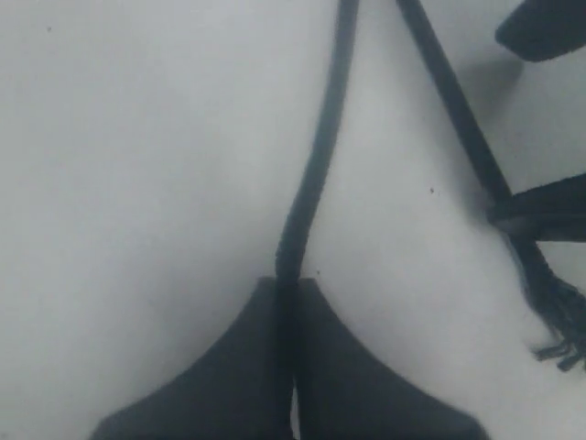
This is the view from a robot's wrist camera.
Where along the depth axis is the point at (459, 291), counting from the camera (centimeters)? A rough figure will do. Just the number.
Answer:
15
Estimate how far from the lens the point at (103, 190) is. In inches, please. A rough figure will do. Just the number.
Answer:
5
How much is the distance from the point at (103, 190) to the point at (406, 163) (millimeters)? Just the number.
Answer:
101
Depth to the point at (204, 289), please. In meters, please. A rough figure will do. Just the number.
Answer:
0.14
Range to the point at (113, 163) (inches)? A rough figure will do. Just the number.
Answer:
6
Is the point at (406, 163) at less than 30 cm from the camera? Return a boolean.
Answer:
true
